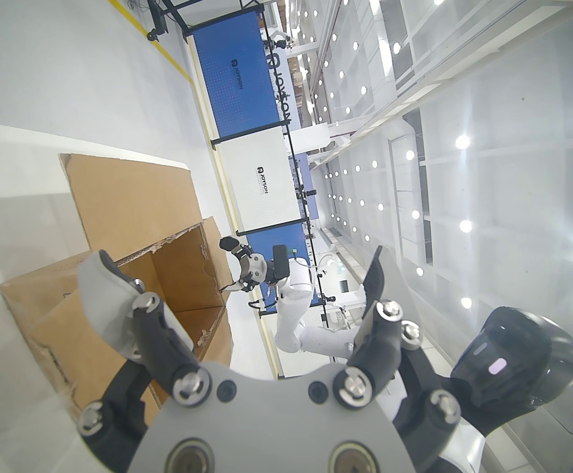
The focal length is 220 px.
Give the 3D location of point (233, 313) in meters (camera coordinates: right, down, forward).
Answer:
(-0.517, 0.931, 2.715)

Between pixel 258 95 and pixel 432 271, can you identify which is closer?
pixel 258 95

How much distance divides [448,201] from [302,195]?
3.17m

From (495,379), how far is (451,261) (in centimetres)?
511.1

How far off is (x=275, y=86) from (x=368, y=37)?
11.714 ft

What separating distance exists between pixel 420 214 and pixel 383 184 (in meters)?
1.50

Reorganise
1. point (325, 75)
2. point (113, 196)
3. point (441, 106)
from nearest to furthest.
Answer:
point (113, 196)
point (441, 106)
point (325, 75)

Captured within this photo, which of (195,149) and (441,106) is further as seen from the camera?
(441,106)

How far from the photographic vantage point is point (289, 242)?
3.39 meters

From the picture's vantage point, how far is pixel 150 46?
1864 mm

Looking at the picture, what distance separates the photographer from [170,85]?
83.88 inches

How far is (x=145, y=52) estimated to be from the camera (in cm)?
174.9

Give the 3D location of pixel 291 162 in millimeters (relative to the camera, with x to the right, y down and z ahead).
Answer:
(266, -1153, 3184)

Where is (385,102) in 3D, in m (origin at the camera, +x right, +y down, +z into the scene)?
(2.496, -3.076, 4.623)

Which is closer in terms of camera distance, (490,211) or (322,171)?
(490,211)

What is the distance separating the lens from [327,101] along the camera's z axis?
685.9 cm

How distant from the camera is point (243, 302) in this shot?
3.21 m

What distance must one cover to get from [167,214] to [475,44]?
4503 mm

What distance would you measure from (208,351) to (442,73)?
16.107ft

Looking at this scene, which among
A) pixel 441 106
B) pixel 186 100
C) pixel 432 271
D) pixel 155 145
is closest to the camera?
pixel 155 145

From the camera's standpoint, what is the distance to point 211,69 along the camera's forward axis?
2.83 meters

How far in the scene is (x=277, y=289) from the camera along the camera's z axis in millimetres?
575

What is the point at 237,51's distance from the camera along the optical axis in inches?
108.61
